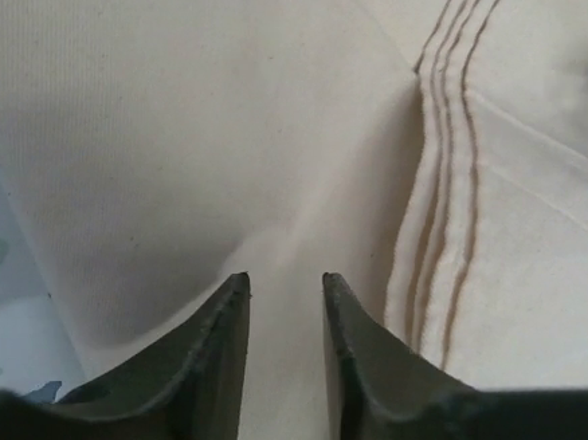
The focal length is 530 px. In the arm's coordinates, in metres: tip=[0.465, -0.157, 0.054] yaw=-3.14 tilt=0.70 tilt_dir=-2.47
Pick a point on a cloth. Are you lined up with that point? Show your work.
Cloth: pixel (183, 47)
Spot straight below the gripper: (240, 235)
Error right in the image ≈ -0.013 m
Error up in the image ≈ 0.061 m
Image right, in the arm's axes = (cos(yaw), sin(yaw)) = (cos(-3.14), sin(-3.14)) = (-1.000, -0.002)
Image up, in the arm's axes = (-sin(yaw), cos(yaw)) = (0.002, -1.000)
Move = error right × image right + error up × image up = -0.013 × (-1.000, -0.002) + 0.061 × (0.002, -1.000) = (0.013, -0.061) m
New position = tip + move = (0.465, -0.157) + (0.013, -0.061) = (0.478, -0.218) m
Distance to move = √(0.013² + (-0.061)²) = 0.062 m
Lined up (within 0.02 m)? 0.062 ≥ 0.02, so no
